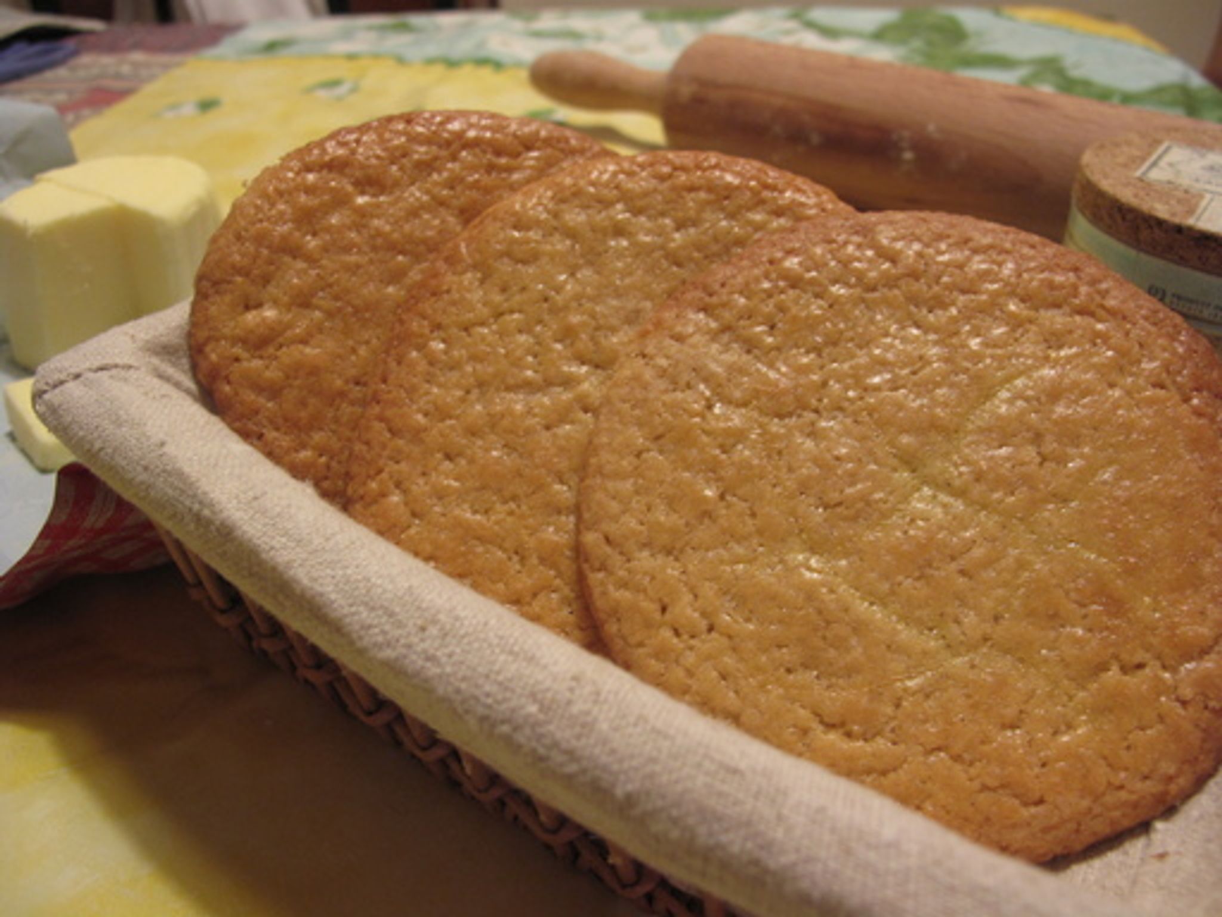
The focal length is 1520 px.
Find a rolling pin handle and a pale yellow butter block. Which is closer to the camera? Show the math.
Rolling pin handle: pixel (598, 82), depth ≈ 66.2 cm
Pale yellow butter block: pixel (153, 218), depth ≈ 48.8 cm
Comparison: 48.8 < 66.2
Closer: pale yellow butter block
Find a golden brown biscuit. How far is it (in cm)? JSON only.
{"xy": [542, 361], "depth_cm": 40.0}
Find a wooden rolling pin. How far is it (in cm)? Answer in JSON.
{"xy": [863, 123], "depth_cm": 57.1}
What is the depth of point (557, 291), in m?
0.41
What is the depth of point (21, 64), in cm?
76.5
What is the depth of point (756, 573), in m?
0.37
